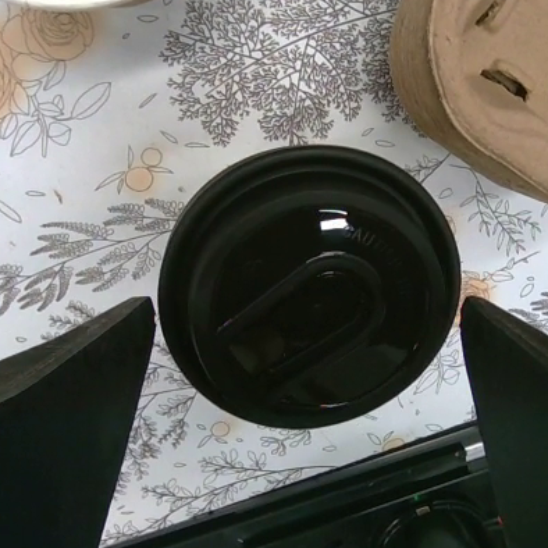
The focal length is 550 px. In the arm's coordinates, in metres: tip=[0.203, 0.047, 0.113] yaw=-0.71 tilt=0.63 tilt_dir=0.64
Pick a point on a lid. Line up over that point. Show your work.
Lid: at (308, 283)
Spot straight below the gripper: (305, 311)
Gap right in the image ≈ 0.001 m
Gap up in the image ≈ 0.008 m
Image right, in the arm's axes = (cos(yaw), sin(yaw)) = (cos(-0.71), sin(-0.71)) = (0.758, -0.652)
Image up, in the arm's axes = (-sin(yaw), cos(yaw)) = (0.652, 0.758)
Move = gap right × image right + gap up × image up = 0.001 × (0.758, -0.652) + 0.008 × (0.652, 0.758) = (0.006, 0.005) m
Goal = tip + move = (0.203, 0.047) + (0.006, 0.005) = (0.209, 0.052) m
Length of the move = √(0.006² + 0.005²) = 0.008 m
Lined up to begin with (within 0.02 m)? 0.008 < 0.02, so yes
